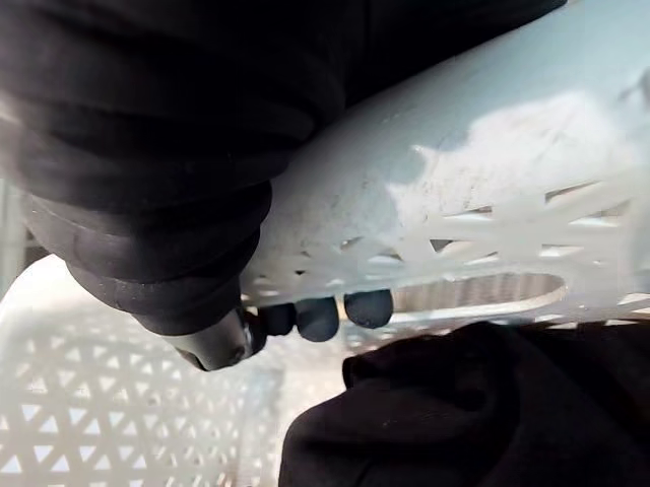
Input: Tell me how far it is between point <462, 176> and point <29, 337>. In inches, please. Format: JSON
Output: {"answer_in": 6.5}
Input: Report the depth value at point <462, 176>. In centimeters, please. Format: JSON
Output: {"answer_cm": 6.0}
